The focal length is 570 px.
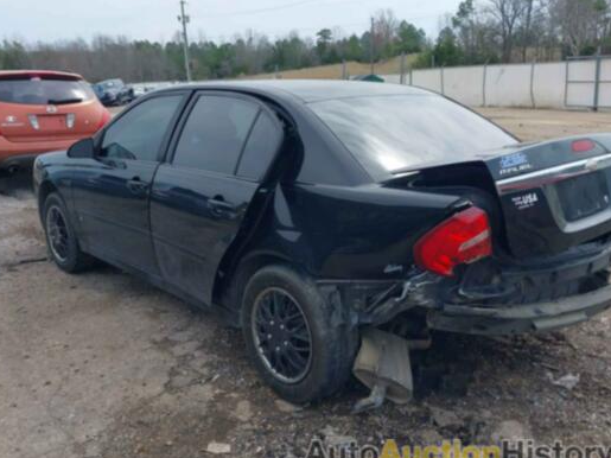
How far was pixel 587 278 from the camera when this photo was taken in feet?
9.49

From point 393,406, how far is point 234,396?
0.85 m

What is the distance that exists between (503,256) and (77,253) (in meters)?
3.74

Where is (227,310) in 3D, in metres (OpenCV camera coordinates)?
(-0.46, 0.48, 3.40)

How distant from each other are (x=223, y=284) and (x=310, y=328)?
0.79 meters

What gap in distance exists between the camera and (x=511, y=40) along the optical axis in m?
59.1

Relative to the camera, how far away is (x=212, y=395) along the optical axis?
3139 mm

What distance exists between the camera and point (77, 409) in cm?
310

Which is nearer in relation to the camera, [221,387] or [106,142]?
[221,387]

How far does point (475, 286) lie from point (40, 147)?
286 inches

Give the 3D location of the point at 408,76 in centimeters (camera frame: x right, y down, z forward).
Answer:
(690, -1020, 3727)

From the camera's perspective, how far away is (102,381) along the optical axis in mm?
3364

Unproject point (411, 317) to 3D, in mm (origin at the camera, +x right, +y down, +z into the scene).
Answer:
(499, 417, 2674)

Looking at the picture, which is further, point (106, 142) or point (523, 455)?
point (106, 142)

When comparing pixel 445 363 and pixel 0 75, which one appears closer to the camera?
pixel 445 363

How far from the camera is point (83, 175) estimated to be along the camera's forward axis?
4.53 meters

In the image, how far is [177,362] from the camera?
352 centimetres

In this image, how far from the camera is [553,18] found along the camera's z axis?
56284mm

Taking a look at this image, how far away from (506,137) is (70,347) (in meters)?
3.16

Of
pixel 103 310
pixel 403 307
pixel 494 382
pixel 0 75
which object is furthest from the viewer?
pixel 0 75

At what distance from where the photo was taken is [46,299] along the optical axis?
15.2 feet

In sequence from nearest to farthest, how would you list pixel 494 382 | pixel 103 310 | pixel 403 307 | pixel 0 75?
pixel 403 307 < pixel 494 382 < pixel 103 310 < pixel 0 75

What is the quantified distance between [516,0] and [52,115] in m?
63.6
